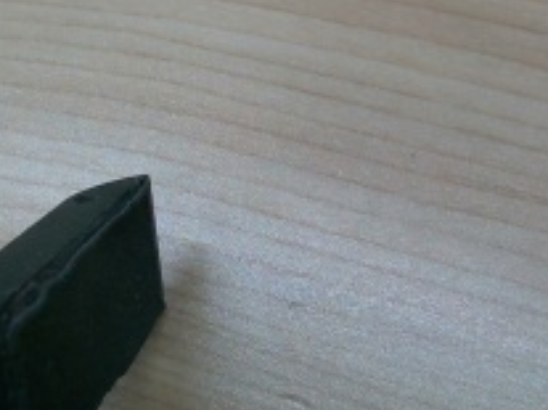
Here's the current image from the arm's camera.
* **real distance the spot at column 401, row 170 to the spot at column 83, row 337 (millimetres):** 62
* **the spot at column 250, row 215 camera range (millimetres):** 110
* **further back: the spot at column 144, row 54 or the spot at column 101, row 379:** spot at column 144, row 54
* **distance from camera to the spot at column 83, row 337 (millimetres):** 73
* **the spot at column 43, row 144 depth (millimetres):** 123
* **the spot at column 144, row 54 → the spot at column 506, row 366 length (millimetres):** 96
